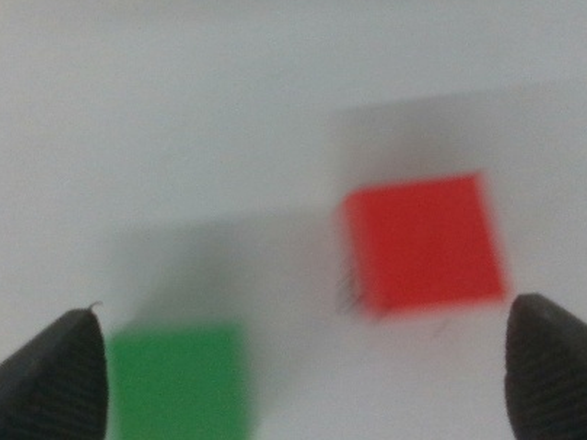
Q: If the green cube at (177, 382) were moved slightly rightward in the frame, would it get farther from the red cube at (423, 238) in the image?
Options: yes | no
A: no
Q: Which side edge of the image, left or right, would the green cube at (177, 382) reach first if pushed sideways along the shortest route out?
Options: left | right
A: left
Q: Which way should the camera pan to push the red cube at (423, 238) out of the frame as quickly as possible: right or left?
Options: left | right
A: left
Q: Treated as a south-up map, would the red cube at (423, 238) lie to the north of the green cube at (177, 382)?
Options: no | yes
A: no
